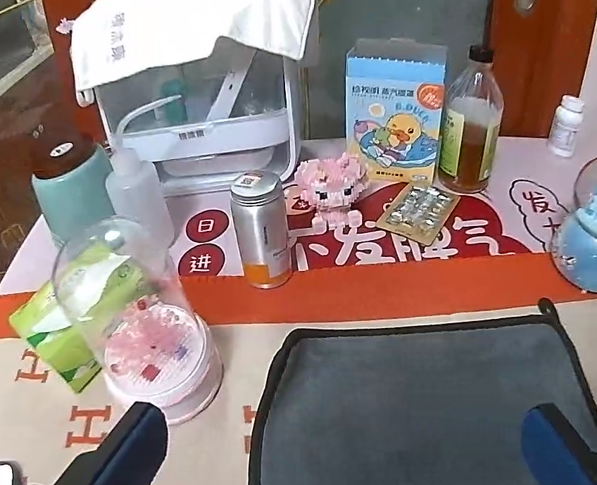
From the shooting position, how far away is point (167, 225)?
20.30 inches

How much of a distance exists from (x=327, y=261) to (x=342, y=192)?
8.1 cm

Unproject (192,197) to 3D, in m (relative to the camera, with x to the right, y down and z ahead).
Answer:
(-0.149, -0.065, 0.596)

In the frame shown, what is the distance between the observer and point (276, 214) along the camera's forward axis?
1.337ft

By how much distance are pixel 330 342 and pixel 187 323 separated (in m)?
0.129

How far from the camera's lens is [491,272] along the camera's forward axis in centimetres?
44.7

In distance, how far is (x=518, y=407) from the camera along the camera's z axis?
0.312 metres

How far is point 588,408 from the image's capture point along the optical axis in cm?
29.1

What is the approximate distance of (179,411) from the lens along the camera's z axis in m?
0.335

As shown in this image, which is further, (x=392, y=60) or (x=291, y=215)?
(x=291, y=215)

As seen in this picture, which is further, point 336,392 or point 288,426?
point 336,392

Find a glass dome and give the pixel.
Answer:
(146,316)

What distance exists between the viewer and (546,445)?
0.285 ft

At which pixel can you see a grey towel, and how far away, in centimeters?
(405, 429), 31.4 centimeters

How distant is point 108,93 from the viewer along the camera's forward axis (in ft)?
1.596

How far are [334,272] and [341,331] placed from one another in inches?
3.42

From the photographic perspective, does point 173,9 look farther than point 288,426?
Yes

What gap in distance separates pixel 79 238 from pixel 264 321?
208mm

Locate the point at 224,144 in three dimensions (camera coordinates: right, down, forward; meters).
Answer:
(-0.093, -0.122, 0.526)
